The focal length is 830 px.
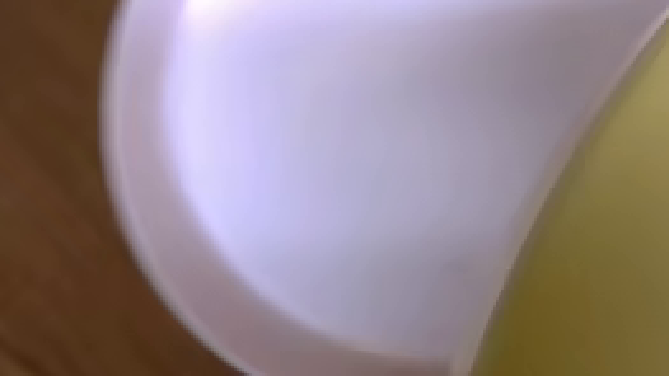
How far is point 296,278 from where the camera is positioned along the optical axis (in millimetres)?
267

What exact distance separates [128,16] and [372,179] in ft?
0.31

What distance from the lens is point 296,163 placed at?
27.0cm

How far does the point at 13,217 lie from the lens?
30.5 centimetres

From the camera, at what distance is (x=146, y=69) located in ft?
0.92

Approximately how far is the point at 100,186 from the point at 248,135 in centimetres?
5.9

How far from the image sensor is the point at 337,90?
0.877 ft

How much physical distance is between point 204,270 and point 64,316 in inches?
2.37

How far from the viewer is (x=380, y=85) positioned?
0.26 m

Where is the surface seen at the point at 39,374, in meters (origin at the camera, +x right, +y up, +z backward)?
(-0.102, -0.066, -0.297)

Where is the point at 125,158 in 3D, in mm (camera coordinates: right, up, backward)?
(-67, 9, -281)

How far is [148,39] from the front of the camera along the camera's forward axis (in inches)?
10.96

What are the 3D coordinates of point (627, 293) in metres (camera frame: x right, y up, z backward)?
(0.040, -0.014, -0.107)

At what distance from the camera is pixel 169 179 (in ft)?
0.91

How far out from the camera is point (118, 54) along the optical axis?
0.917 feet

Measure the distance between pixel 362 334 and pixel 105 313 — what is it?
0.304ft
